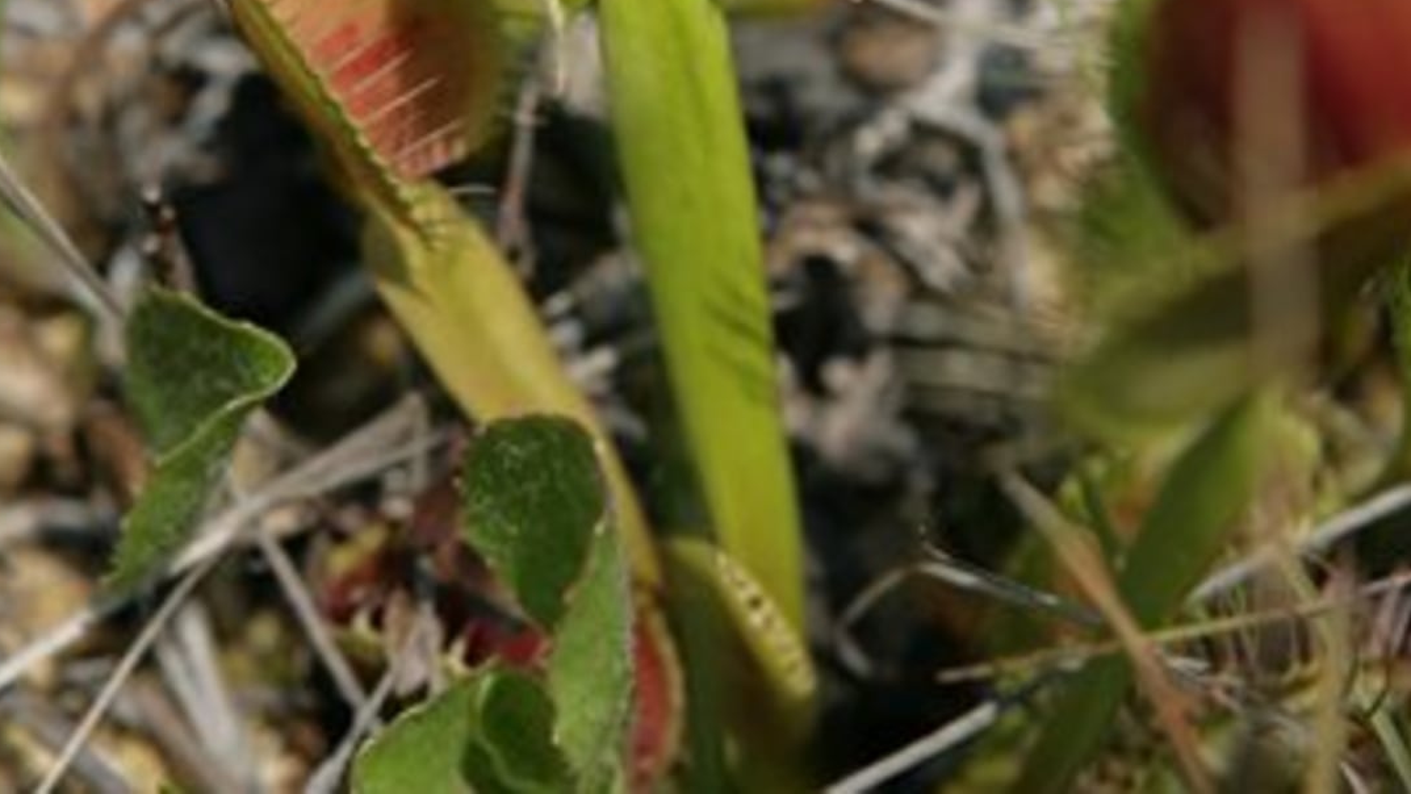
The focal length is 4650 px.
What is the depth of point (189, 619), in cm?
27.6
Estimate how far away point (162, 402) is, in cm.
25.9
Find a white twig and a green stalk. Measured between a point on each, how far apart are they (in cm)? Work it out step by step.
White twig: pixel (309, 619), depth ~ 27.5 cm
Green stalk: pixel (486, 337), depth ~ 26.3 cm
Difference in the image plane ~ 2.0 cm
Depth difference = 27.5 - 26.3 = 1.2 cm
Total distance = sqrt(difference in the image plane**2 + depth difference**2) = sqrt(2.0**2 + 1.2**2) = 2.3 cm
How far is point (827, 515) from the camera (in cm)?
28.9
